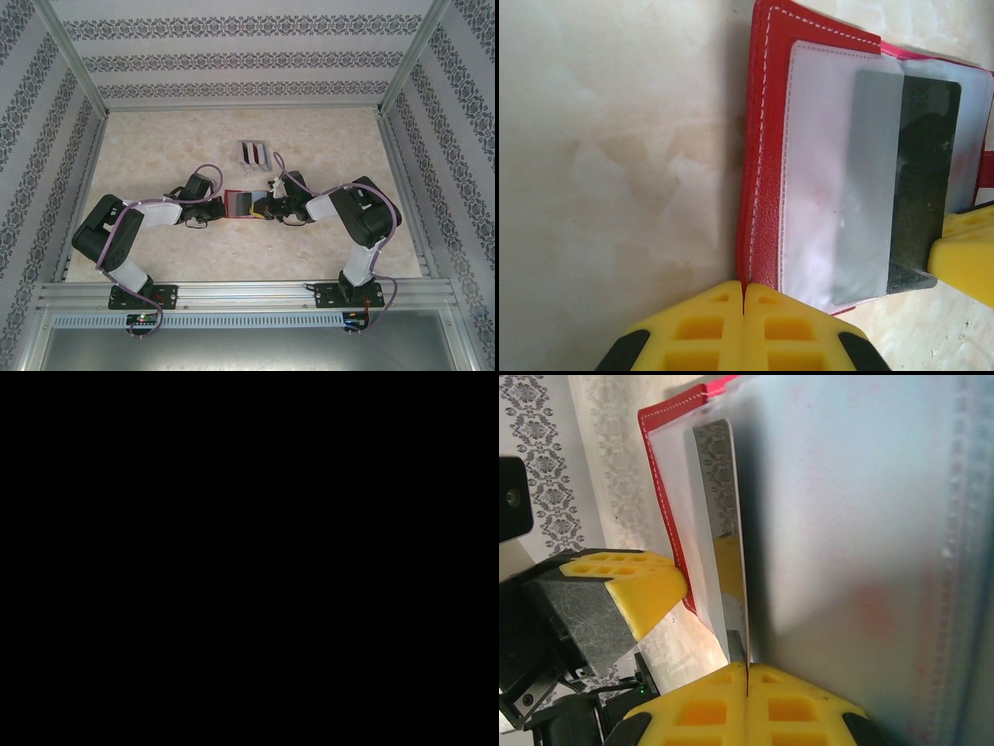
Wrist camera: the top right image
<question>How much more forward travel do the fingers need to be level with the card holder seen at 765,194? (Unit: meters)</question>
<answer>0.009</answer>
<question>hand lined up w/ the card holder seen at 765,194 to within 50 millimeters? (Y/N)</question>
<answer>Y</answer>
